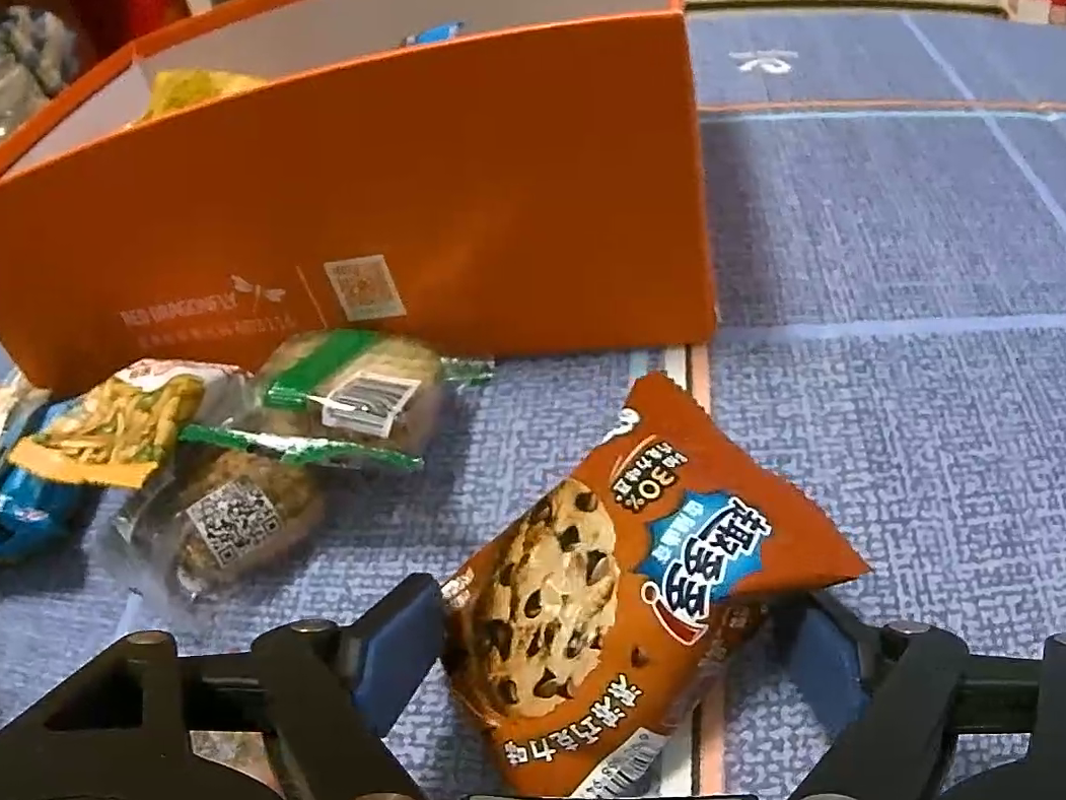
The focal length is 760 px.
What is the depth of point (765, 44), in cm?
39.8
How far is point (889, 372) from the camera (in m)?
0.211
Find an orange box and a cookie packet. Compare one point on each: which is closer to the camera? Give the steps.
Orange box: at (495, 188), depth ≈ 18.8 cm
Cookie packet: at (601, 614), depth ≈ 11.7 cm
Compare the depths: 11.7 < 18.8
Closer: cookie packet
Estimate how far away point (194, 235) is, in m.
0.199
